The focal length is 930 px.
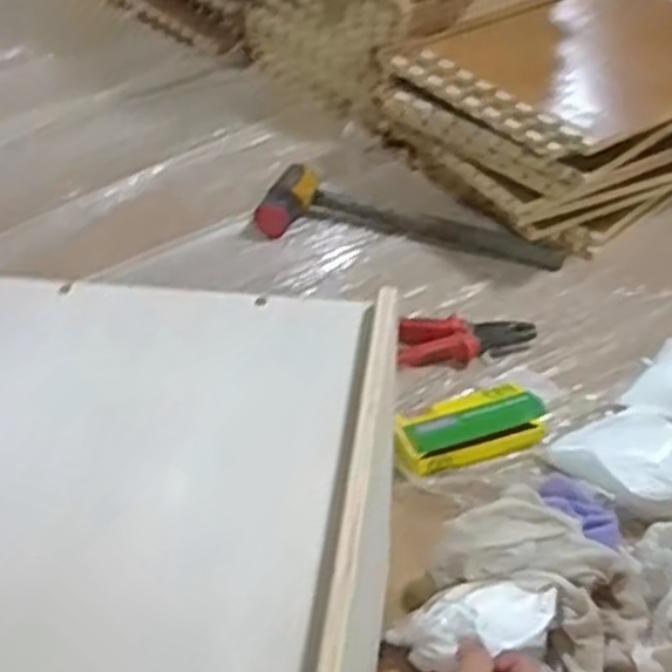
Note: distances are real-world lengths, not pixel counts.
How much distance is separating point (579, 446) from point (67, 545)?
1.589 ft

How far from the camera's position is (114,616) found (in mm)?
392

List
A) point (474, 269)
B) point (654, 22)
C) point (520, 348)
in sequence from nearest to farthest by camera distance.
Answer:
point (520, 348), point (474, 269), point (654, 22)

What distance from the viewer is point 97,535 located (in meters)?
0.42

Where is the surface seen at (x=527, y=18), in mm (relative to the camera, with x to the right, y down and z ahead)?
(227, -375, 1169)

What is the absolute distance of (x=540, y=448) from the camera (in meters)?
0.80

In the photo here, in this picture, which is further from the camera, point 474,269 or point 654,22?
point 654,22

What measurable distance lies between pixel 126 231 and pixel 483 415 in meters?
0.48

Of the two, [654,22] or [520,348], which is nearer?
[520,348]

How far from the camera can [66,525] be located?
1.404 ft

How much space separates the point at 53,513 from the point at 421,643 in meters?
0.31

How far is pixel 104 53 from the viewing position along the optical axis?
4.773ft

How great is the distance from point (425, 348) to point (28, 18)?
1140mm

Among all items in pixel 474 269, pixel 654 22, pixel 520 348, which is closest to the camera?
pixel 520 348

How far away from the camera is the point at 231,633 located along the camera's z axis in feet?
1.24

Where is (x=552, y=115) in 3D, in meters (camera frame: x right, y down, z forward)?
(0.210, -0.210, 0.939)

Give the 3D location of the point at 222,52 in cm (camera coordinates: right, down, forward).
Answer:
(-16.4, -39.7, 136.5)

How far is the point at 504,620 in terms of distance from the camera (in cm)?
65.1

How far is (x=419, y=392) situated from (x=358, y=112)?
475 mm

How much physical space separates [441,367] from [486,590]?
10.26 inches

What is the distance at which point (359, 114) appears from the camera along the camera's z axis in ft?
3.93

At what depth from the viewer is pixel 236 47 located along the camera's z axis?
53.22 inches
